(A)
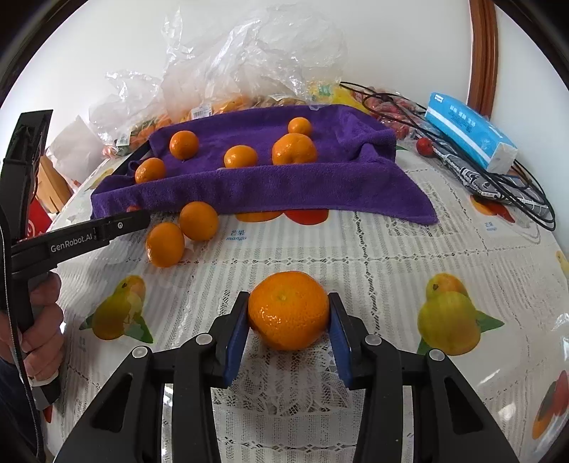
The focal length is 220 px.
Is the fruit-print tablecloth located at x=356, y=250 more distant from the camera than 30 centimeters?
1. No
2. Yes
1. No

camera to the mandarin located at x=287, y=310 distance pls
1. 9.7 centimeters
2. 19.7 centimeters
1. 9.7 centimeters

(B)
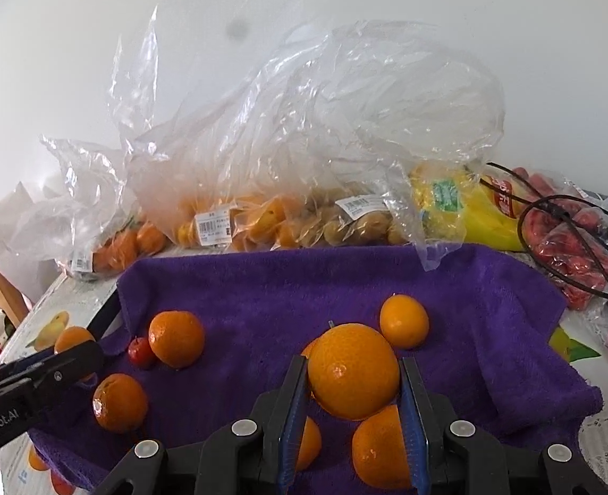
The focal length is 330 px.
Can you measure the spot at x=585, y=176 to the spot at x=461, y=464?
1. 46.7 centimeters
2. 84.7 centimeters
1. 46.7 centimeters

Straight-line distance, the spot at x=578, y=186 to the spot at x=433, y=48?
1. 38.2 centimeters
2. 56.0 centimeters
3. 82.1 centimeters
1. 38.2 centimeters

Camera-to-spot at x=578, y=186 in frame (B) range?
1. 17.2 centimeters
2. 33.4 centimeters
2. 33.4 centimeters

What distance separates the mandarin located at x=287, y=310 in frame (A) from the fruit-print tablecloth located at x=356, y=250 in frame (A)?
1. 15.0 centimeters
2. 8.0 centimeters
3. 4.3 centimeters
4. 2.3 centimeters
2. 8.0 centimeters

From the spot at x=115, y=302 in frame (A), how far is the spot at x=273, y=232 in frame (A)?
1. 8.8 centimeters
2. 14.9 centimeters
2. 14.9 centimeters

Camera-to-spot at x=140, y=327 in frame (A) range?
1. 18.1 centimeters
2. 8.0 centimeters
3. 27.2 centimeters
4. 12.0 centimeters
4. 12.0 centimeters

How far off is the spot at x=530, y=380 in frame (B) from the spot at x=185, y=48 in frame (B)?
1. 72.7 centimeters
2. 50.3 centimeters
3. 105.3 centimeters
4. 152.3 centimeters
2. 50.3 centimeters

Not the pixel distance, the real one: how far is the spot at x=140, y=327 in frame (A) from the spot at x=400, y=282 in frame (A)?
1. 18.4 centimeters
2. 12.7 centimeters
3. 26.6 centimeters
1. 18.4 centimeters

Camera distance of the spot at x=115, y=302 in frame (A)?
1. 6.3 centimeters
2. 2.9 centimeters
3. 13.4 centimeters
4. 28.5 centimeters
3. 13.4 centimeters

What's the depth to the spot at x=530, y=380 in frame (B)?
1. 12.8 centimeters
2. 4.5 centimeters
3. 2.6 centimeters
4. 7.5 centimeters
1. 12.8 centimeters

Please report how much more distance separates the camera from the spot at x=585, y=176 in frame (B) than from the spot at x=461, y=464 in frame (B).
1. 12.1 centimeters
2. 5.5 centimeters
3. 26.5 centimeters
3. 26.5 centimeters

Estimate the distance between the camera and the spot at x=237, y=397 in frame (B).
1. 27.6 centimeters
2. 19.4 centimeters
2. 19.4 centimeters

